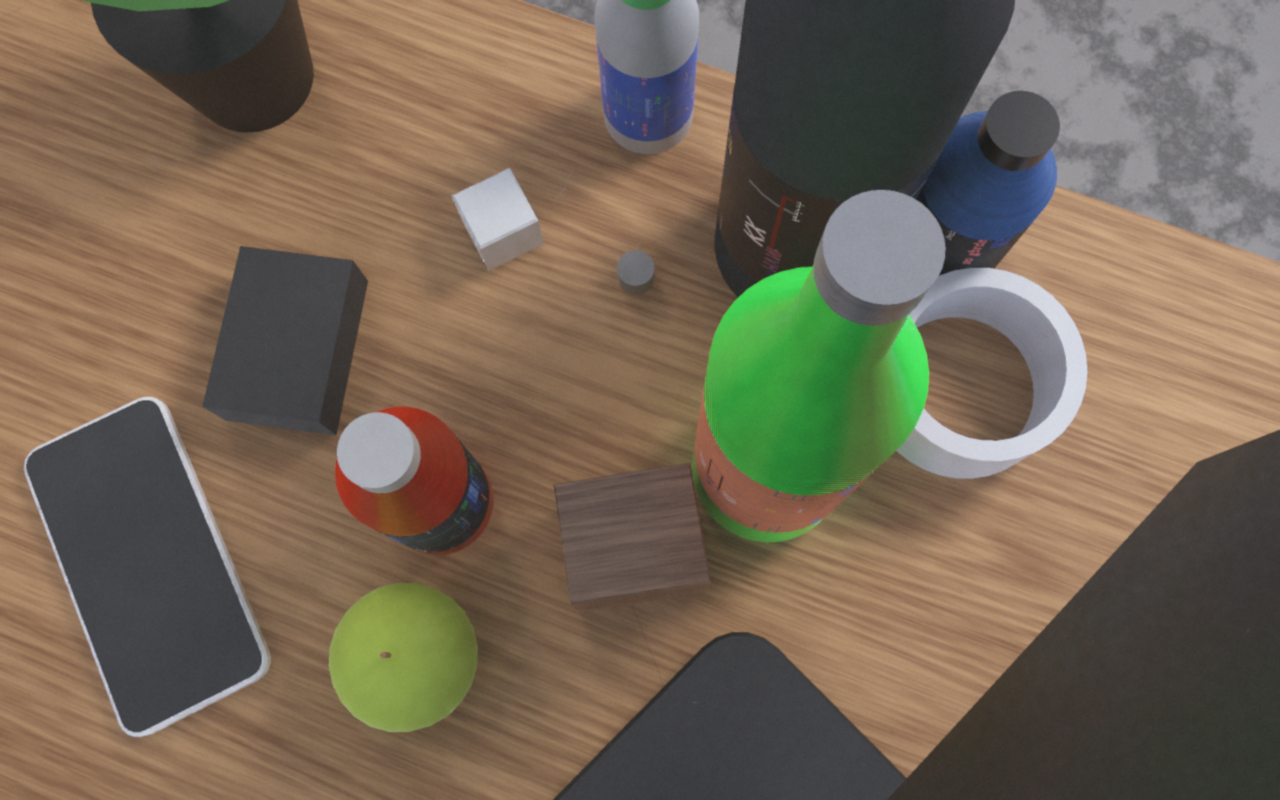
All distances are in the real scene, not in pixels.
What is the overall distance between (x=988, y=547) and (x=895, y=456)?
0.208ft

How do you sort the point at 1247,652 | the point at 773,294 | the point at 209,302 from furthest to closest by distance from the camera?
1. the point at 209,302
2. the point at 773,294
3. the point at 1247,652

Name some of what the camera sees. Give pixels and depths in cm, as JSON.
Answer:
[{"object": "bottle", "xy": [413, 480], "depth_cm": 45.0}]

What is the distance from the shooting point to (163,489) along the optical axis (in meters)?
0.560

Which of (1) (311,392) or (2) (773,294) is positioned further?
(1) (311,392)

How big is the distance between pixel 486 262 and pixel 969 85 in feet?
0.935

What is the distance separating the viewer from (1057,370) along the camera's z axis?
0.539 m

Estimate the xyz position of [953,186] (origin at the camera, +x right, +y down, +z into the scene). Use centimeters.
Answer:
(13.7, -9.3, 48.8)

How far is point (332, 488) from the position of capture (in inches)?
22.33

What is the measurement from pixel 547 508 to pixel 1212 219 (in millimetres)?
1303

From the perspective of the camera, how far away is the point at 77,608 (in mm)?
547

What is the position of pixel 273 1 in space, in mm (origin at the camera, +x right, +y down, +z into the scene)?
(-176, -191, 536)

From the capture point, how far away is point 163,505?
0.558 m

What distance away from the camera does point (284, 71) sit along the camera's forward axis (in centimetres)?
57.3

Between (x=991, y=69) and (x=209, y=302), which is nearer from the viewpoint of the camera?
(x=209, y=302)

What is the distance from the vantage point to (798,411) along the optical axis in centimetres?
35.1

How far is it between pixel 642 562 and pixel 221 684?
21.7 cm

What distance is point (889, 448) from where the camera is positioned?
0.374 meters
